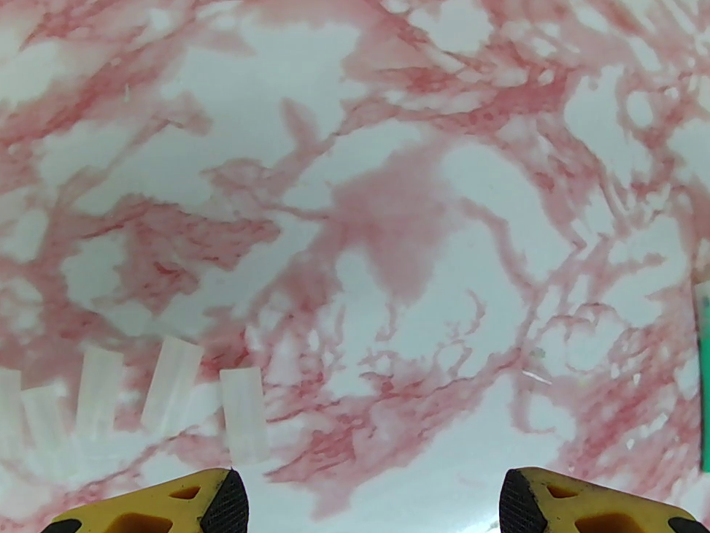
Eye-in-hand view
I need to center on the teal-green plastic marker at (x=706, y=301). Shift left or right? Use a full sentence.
From the hand's current position, the teal-green plastic marker at (x=706, y=301) is to the right.

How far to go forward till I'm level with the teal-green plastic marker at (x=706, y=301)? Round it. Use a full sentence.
The axial distance from the jaws to the teal-green plastic marker at (x=706, y=301) is 0.14 meters.

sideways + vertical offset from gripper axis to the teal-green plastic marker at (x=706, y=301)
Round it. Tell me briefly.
It's 0.22 meters to the right and 0.06 meters down.

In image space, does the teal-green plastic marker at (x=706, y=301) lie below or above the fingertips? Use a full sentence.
In the picture, the teal-green plastic marker at (x=706, y=301) is above the fingertips.

